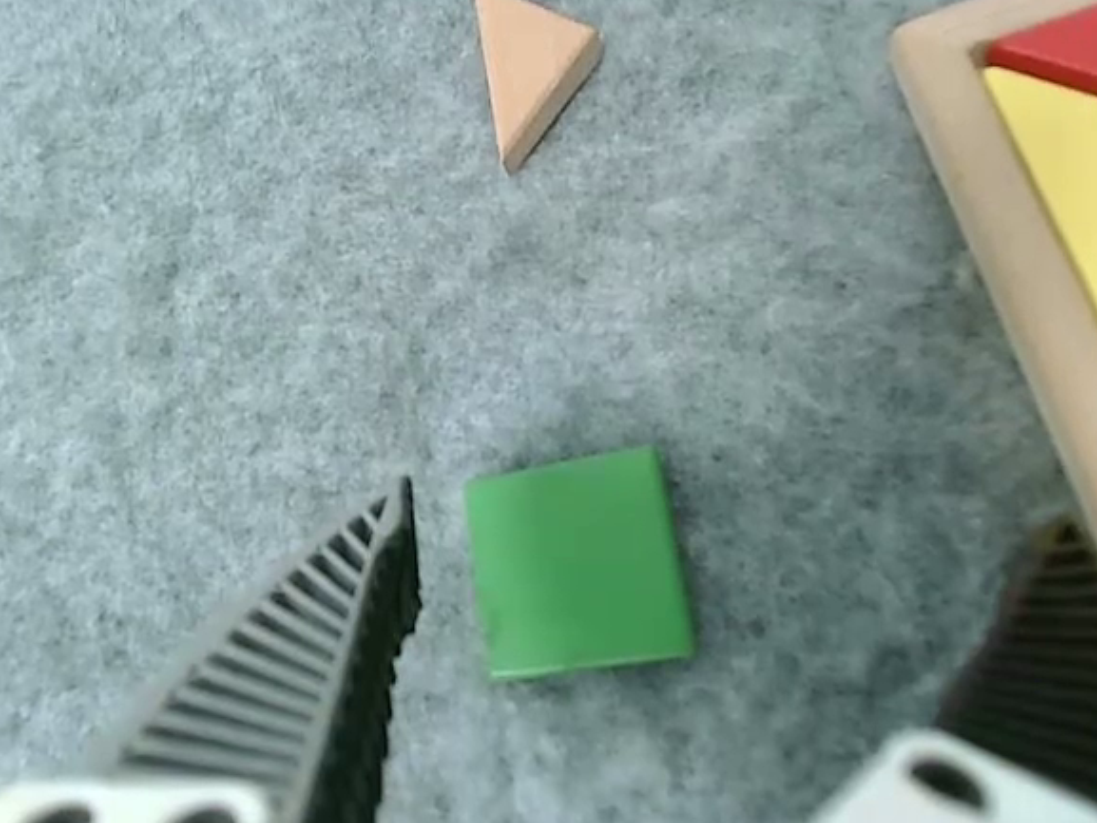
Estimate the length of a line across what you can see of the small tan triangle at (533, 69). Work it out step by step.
True span: about 2.3 cm
Opposite edges: (487, 77), (598, 59)
Apparent span = sqrt((598 - 487)^2 + (77 - 59)^2) = 112 px
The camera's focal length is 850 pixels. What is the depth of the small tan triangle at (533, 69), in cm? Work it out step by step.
Distance = focal length * true span / apparent span = 850 * 2.3 / 112 = 17.5 cm
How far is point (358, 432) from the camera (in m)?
0.17
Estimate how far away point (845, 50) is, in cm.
16.4
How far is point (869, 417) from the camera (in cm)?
14.6
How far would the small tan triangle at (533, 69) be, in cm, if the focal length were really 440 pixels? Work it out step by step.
Distance = focal length * true span / apparent span = 440 * 2.3 / 112 = 9.0 cm
